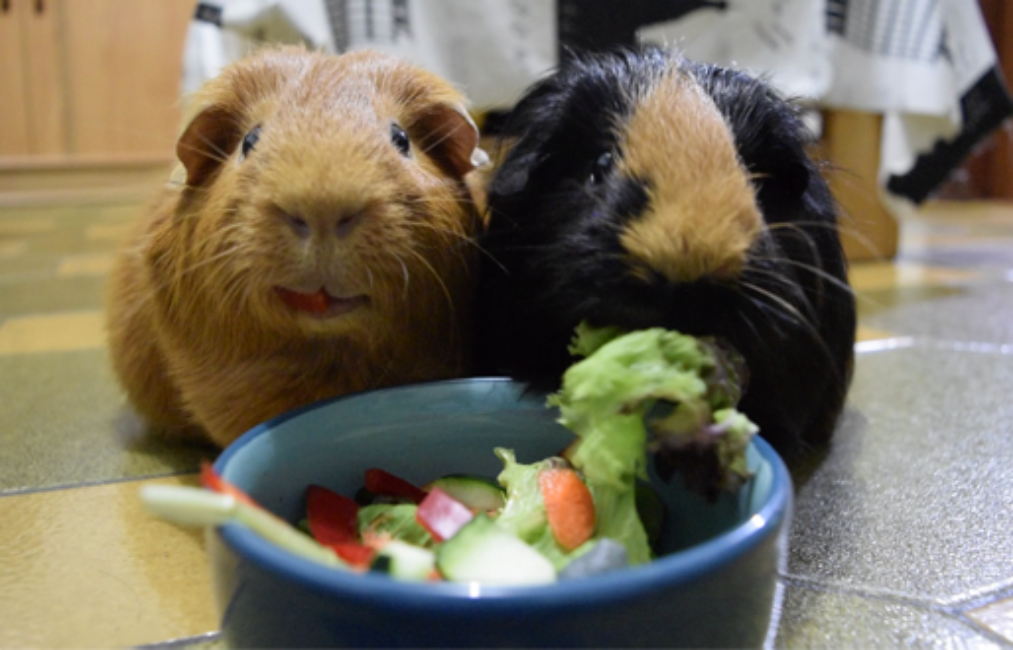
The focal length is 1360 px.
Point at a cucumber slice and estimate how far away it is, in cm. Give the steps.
Pixel: (491, 556)
Edges: (440, 546), (554, 570)
Apparent span = √((554 - 440)² + (570 - 546)²) = 116 px
Physical span ≈ 2.8 cm
Distance from the camera = focal length × physical span / apparent span = 1360 × 2.8 / 116 = 32.8 cm
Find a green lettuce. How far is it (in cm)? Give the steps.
Pixel: (657, 408)
Edges: (629, 560), (673, 331)
Apparent span = √((673 - 629)² + (560 - 331)²) = 233 px
Physical span ≈ 5.9 cm
Distance from the camera = focal length × physical span / apparent span = 1360 × 5.9 / 233 = 34.4 cm
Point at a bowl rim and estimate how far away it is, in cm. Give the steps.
Pixel: (513, 593)
Edges: (217, 534), (785, 530)
Apparent span = √((785 - 217)² + (534 - 530)²) = 568 px
Physical span ≈ 12.0 cm
Distance from the camera = focal length × physical span / apparent span = 1360 × 12.0 / 568 = 28.7 cm
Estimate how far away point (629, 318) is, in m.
0.360
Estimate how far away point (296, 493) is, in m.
0.378
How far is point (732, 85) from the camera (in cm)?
40.6
